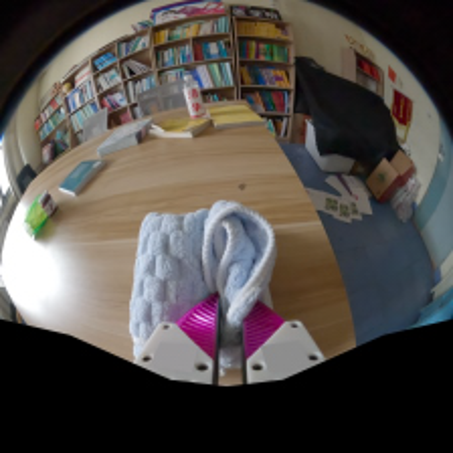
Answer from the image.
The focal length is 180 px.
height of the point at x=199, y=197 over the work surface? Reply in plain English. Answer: The point at x=199, y=197 is 0.0 inches above the work surface.
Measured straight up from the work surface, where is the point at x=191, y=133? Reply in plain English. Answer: The point at x=191, y=133 is 0.7 inches above the work surface.
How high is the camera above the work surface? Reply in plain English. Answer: The camera is 9.0 inches above the work surface.
